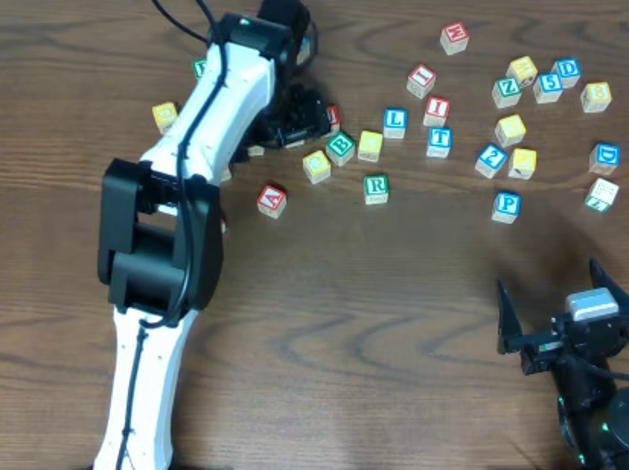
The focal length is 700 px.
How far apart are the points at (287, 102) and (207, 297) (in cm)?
28.4
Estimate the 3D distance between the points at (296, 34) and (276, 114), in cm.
9.4
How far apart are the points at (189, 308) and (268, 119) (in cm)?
29.9
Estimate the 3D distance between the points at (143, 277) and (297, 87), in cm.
37.9
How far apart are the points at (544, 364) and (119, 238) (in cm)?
44.6
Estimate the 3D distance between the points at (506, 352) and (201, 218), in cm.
36.8
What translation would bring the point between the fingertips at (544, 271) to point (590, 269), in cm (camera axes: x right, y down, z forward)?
4.9, -0.2, -0.5
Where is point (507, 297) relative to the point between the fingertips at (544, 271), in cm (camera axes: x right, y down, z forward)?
-4.7, 2.6, -2.4
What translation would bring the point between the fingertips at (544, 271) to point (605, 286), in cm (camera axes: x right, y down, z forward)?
5.3, 1.4, -3.6
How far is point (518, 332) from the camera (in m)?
0.708
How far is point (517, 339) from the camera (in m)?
0.705
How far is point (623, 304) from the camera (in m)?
0.707
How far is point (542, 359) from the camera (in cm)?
70.6
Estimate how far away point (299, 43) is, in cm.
79.0
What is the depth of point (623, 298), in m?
0.713
